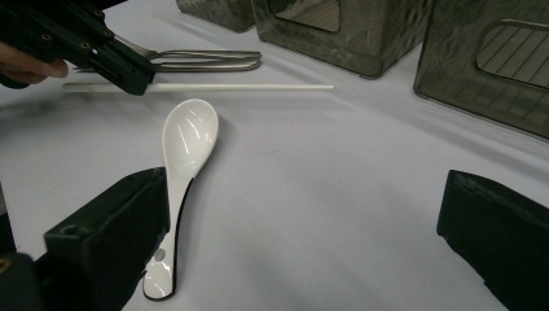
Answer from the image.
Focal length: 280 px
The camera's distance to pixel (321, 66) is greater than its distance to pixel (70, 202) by 5.7 centimetres.
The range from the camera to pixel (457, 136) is 17.6 centimetres.
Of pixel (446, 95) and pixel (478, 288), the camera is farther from pixel (446, 95).
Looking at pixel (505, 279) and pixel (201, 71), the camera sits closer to pixel (505, 279).
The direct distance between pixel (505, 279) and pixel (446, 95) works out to 15.5 centimetres.
